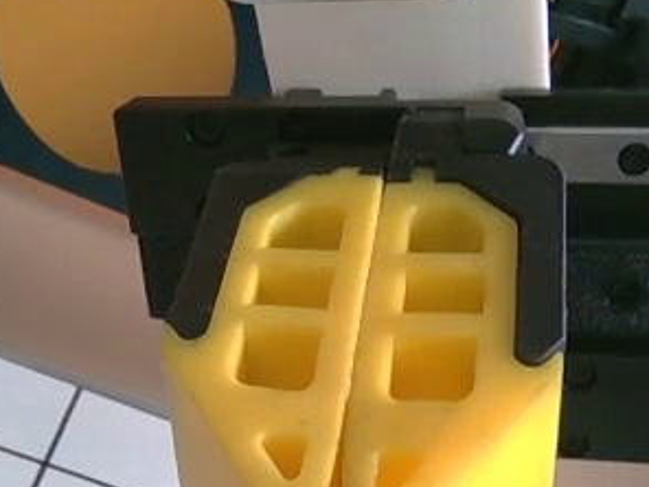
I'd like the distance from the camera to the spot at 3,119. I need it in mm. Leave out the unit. 667
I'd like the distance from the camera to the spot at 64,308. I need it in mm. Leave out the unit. 725
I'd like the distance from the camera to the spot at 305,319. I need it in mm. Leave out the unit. 112
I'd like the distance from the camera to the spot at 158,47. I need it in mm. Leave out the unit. 647
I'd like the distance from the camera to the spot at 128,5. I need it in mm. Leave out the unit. 635
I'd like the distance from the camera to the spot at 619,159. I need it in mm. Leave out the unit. 155
